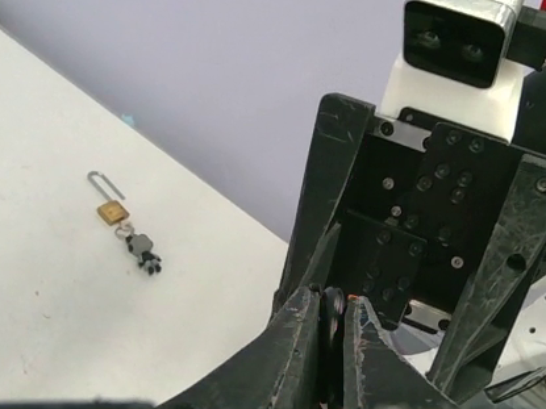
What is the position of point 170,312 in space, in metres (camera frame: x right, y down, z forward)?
(-0.121, 0.131, 0.707)

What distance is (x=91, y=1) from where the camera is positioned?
0.861 meters

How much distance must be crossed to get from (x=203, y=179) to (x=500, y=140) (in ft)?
2.450

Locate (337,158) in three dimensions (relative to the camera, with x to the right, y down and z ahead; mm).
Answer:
(27, -19, 231)

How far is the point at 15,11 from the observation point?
0.912 m

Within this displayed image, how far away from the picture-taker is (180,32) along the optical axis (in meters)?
0.834

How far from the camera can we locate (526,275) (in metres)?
0.211

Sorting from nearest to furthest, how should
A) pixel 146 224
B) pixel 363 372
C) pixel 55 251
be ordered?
pixel 363 372, pixel 55 251, pixel 146 224

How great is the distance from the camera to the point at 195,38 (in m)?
0.833

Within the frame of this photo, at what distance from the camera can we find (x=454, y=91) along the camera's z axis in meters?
0.240

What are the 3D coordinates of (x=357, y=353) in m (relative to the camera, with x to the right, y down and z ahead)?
(0.015, 0.026, 0.098)

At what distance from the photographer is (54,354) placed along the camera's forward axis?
60.6 cm

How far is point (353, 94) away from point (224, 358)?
39.1 centimetres

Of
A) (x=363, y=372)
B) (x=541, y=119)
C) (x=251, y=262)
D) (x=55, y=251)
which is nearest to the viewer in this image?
(x=363, y=372)

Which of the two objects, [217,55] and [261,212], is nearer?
[217,55]

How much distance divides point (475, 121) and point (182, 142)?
2.384 ft

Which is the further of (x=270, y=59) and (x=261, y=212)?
(x=261, y=212)

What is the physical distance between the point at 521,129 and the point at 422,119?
76 mm

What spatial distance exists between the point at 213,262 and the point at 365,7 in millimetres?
390

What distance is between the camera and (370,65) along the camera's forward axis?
763mm

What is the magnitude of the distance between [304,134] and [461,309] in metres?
0.660

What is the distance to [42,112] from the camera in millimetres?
814

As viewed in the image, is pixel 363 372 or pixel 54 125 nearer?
pixel 363 372
